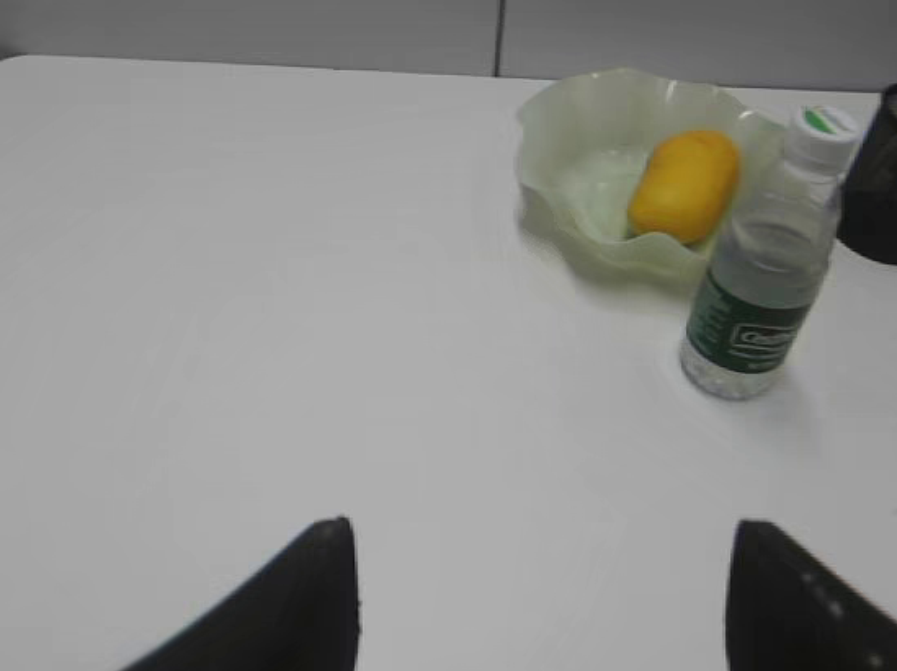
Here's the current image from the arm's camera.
> Estimate the bottle located at 763,270's real width, not how big it looks in the image.
A. 0.5 cm B. 1.2 cm C. 2.6 cm D. 5.8 cm
D. 5.8 cm
> The bottle located at 763,270 — how long is it?
A. 10.5 cm B. 27.5 cm C. 17.0 cm
C. 17.0 cm
> Tell me how far it is between the plate located at 574,155 and the bottle located at 763,270.
A. 13.0 cm B. 24.3 cm
B. 24.3 cm
> Which one is more in the foreground, the plate located at 574,155 or the desk located at 325,327?
A. the desk B. the plate
A. the desk
